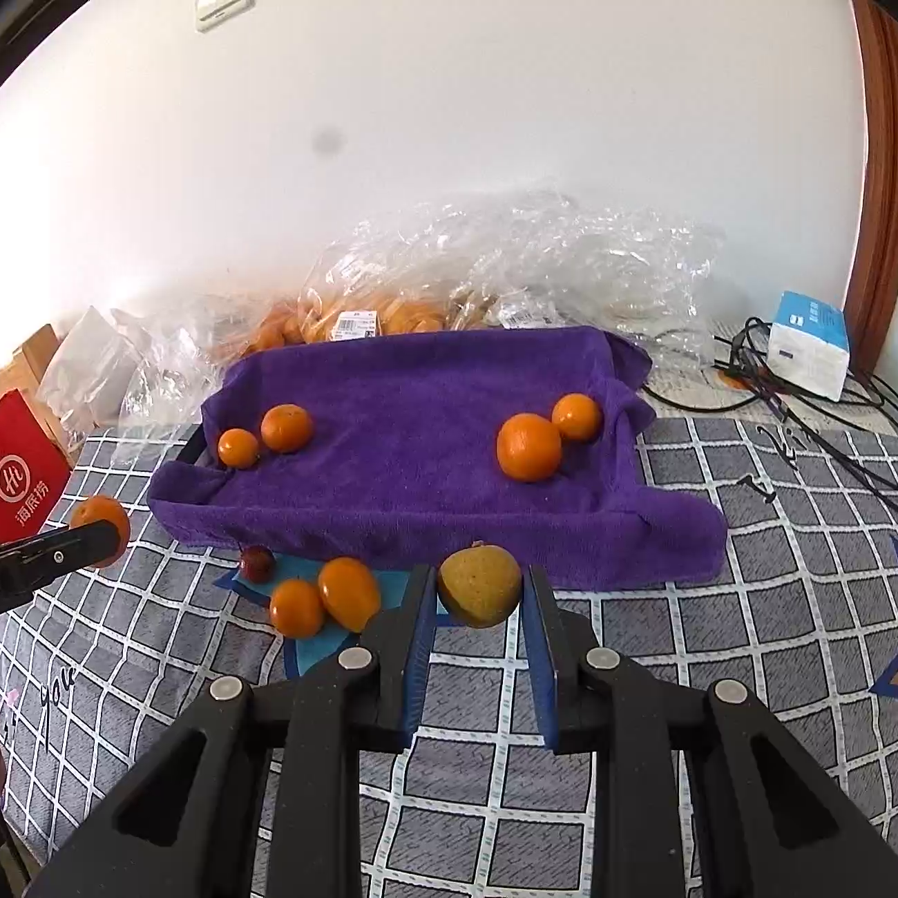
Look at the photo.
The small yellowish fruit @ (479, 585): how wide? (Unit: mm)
Approximately 23 millimeters

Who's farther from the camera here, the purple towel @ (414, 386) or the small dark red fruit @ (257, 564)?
The purple towel

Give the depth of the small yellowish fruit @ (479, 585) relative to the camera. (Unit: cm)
Approximately 10.8 centimeters

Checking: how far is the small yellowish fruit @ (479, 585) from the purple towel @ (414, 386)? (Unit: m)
Approximately 0.276 meters

